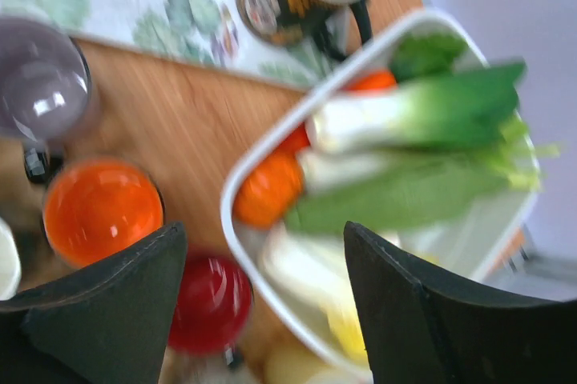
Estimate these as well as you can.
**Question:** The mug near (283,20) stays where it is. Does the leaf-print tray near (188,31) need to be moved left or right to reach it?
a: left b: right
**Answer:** b

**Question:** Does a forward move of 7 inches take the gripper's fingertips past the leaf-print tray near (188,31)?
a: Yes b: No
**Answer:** b

